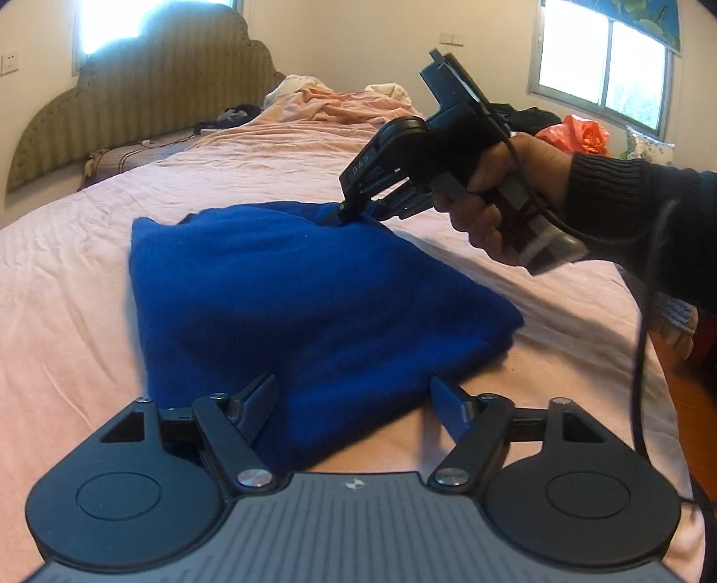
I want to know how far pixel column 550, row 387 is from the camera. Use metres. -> 0.172
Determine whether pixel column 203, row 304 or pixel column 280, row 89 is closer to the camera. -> pixel column 203, row 304
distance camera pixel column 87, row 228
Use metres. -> 0.314
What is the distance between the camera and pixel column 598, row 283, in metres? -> 0.279
